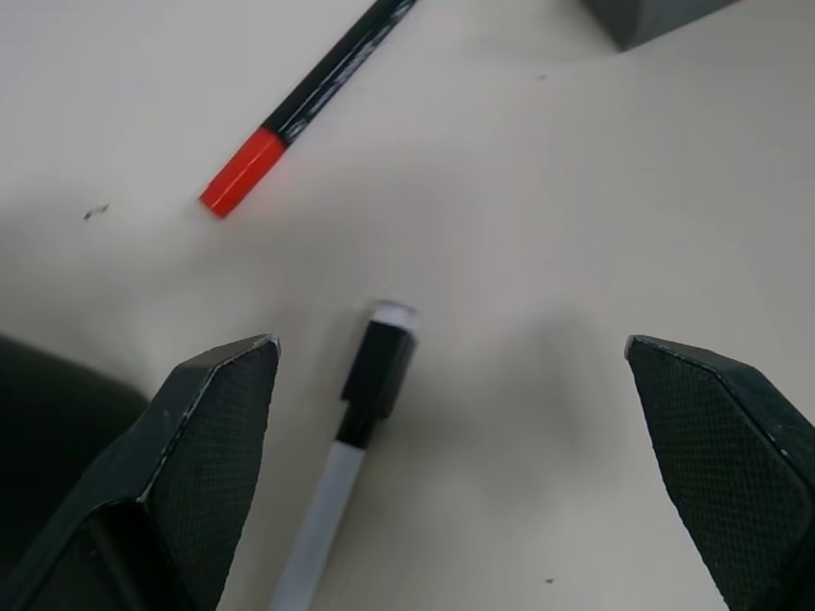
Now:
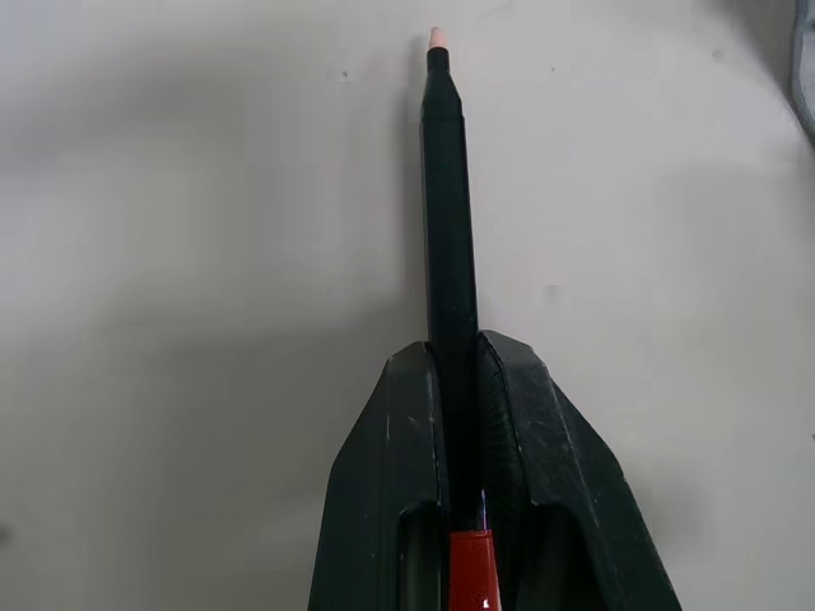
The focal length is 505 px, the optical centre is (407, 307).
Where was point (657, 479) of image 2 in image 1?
[457, 96]
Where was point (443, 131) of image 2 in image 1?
out of view
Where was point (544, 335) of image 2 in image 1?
[396, 49]
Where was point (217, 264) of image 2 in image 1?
[226, 53]
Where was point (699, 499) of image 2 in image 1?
[479, 100]
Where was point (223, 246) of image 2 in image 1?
[229, 45]
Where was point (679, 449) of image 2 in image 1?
[469, 82]
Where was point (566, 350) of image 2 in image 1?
[408, 53]
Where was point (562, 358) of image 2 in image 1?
[406, 57]
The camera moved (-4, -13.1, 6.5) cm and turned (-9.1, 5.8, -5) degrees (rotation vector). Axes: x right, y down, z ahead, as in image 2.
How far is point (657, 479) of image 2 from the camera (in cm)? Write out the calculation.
Match in image 1: (457, 96)
Lens distortion: small
Without the rotation = (457, 96) rotated by (9.1, -5.8, 5) degrees = (431, 0)
Shift in y = 0 − 479 = -479 px
Pixels from centre = 0 − 307 = -307 px
Depth = (focal length × move down − pixels from centre × move ahead) / shift = (505 × (-13.1) − (-307) × 6.5) / (-479) = (-6615.5 − (-1995.5)) / (-479) = -4620 / (-479) = 9.6 cm
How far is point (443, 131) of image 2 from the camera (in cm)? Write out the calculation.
Match in image 1: out of view, so can't triangulate
Depth by eye ≈ 10.3 cm
